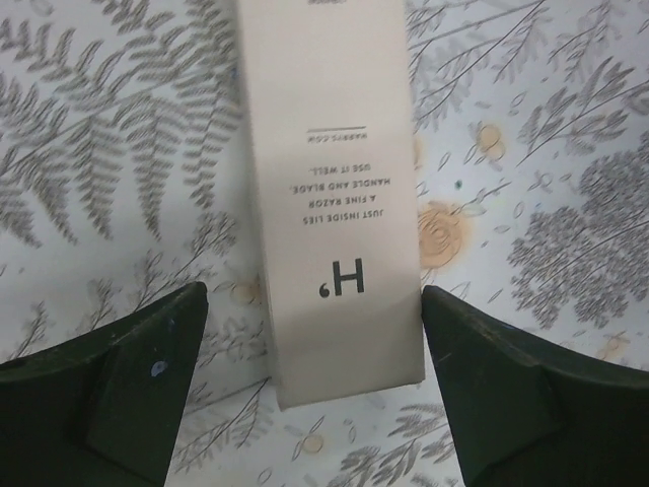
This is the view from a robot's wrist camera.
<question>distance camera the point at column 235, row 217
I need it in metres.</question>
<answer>0.162 m</answer>
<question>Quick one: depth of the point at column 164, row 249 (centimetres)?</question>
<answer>15.8 cm</answer>
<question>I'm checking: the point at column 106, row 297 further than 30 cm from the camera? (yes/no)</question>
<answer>no</answer>
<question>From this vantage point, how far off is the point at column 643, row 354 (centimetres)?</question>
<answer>21.2 cm</answer>
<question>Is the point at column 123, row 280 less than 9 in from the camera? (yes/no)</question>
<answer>yes</answer>
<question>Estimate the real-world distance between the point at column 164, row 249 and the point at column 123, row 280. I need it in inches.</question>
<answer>0.8 in</answer>
